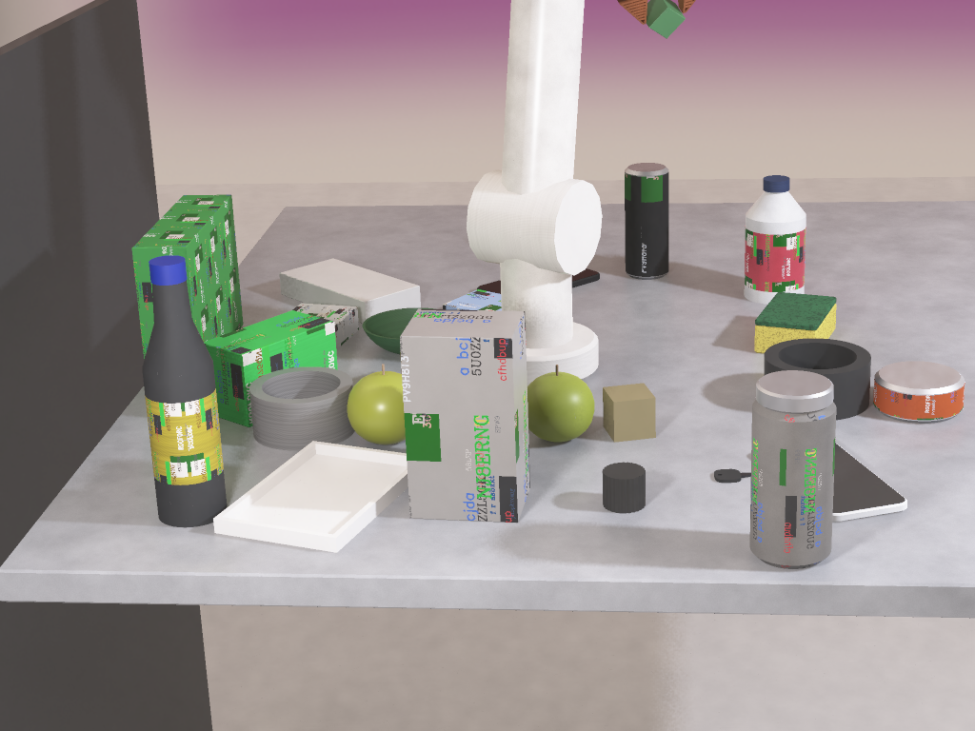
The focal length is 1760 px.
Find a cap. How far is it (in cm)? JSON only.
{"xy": [624, 487], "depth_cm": 150.0}
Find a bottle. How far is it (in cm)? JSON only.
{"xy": [774, 243], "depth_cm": 199.4}
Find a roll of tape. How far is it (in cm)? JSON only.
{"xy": [301, 417], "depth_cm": 165.3}
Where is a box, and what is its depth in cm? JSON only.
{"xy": [348, 287], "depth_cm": 204.5}
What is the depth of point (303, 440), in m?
1.66
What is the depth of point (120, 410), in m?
2.37
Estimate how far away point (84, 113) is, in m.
2.23
